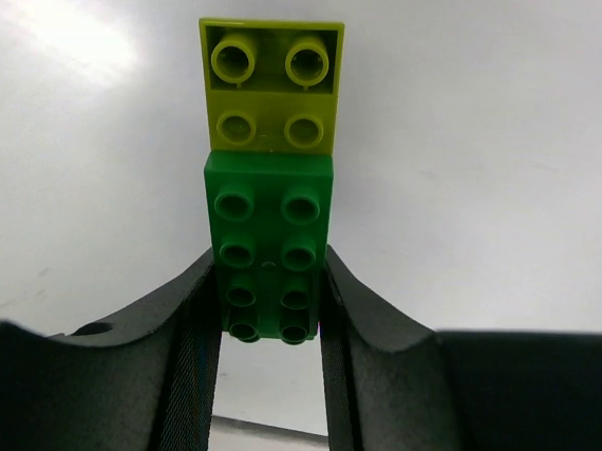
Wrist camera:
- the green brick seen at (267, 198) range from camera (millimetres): 105
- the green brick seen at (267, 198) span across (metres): 0.031
